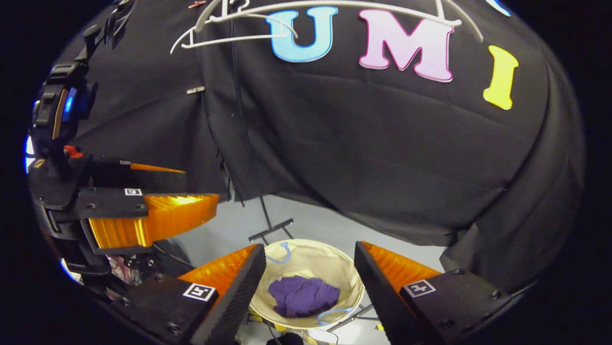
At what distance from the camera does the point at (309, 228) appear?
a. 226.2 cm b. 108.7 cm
b. 108.7 cm

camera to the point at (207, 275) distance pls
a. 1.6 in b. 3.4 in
b. 3.4 in

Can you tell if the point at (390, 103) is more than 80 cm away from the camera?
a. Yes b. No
b. No

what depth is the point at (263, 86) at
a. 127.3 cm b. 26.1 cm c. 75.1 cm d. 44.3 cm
c. 75.1 cm

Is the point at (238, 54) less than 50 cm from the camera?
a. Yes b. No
b. No

